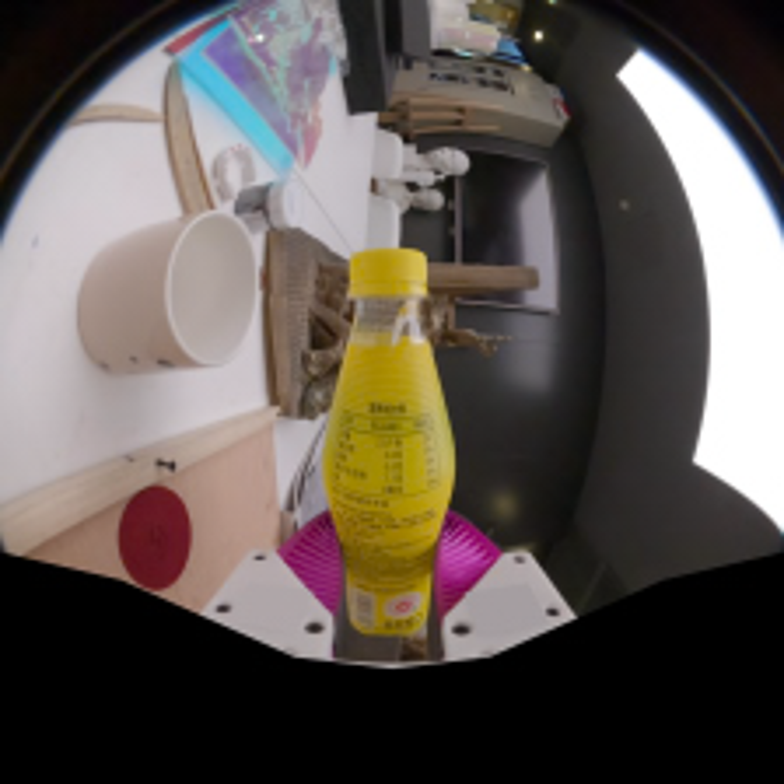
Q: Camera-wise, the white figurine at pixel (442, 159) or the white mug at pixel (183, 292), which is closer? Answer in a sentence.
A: The white mug is closest.
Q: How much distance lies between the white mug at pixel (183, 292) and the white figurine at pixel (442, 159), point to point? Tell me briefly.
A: approx 2475 millimeters
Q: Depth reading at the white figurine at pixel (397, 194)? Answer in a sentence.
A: That's 1973 millimeters.
